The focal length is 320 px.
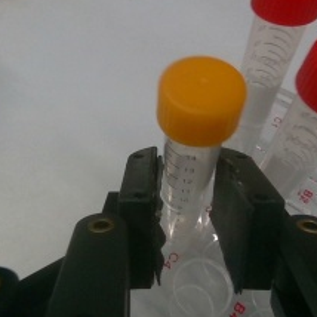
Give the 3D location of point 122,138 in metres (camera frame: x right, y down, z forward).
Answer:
(-0.024, -0.013, 0.216)

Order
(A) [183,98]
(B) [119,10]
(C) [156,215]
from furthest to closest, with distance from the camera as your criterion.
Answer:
(B) [119,10]
(C) [156,215]
(A) [183,98]

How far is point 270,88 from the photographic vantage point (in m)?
0.118

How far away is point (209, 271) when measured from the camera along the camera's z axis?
0.163 m

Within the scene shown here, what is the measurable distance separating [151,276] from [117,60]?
0.698 feet

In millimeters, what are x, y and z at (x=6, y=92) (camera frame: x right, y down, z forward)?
(-114, -50, 240)

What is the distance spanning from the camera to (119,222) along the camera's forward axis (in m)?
0.071

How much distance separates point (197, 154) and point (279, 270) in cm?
3.2

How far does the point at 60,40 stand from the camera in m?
0.273

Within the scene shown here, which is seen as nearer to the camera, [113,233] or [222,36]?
[113,233]

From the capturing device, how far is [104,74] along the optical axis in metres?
0.250

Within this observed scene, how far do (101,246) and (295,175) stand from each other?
68mm

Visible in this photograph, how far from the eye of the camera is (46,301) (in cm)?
6.4

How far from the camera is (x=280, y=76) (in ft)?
0.372

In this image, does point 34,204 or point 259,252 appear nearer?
point 259,252

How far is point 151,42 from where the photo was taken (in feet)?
0.892

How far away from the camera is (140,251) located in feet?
0.251

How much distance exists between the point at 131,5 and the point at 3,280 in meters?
0.296

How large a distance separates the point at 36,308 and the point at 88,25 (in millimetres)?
270

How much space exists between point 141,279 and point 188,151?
0.034 meters

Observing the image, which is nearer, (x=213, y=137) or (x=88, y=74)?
(x=213, y=137)

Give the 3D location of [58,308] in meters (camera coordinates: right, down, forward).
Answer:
(-0.015, 0.023, 0.050)

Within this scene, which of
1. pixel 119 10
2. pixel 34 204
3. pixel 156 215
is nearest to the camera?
pixel 156 215
